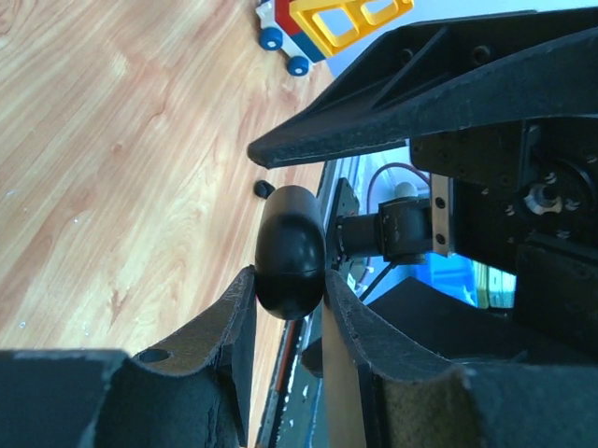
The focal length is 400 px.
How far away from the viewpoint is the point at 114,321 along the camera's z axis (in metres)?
0.272

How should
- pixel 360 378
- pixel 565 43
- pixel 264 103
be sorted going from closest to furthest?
1. pixel 360 378
2. pixel 565 43
3. pixel 264 103

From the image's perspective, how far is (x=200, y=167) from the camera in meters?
0.365

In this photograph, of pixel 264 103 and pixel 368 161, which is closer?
pixel 264 103

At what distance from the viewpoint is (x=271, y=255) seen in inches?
4.98

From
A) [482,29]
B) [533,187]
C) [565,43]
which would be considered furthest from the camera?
[533,187]

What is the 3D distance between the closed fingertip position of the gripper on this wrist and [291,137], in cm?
5.2

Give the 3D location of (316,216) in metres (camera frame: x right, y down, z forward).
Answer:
(0.006, -0.003, 0.146)

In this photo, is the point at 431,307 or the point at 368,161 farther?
the point at 368,161

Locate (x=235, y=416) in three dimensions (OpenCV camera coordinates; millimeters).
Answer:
(-12, 37, 77)

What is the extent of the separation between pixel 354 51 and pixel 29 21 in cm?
55.3

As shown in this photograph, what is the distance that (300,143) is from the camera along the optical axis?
120 mm

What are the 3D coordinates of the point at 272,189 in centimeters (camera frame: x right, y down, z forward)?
(-3.0, -3.9, 44.7)

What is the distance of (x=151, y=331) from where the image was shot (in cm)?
29.8

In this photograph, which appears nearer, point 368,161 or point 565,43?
point 565,43

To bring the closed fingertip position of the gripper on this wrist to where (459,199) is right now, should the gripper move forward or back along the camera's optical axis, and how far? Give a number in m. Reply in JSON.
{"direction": "forward", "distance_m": 0.036}

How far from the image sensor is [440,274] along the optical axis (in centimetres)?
106.3

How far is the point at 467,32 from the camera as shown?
0.132 m

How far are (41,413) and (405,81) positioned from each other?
0.128m

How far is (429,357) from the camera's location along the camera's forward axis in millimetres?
74

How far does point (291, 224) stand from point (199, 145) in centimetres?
26.4

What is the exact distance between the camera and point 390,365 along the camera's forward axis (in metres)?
0.067

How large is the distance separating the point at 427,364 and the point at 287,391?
1.346 ft

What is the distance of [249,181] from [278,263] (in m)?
0.313

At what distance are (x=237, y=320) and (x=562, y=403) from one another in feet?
0.234

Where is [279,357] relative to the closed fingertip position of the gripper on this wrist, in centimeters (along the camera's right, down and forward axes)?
(-1.9, 13.4, 30.9)

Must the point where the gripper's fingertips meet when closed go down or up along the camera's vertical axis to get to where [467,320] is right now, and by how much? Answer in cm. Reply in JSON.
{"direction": "down", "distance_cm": 2.3}
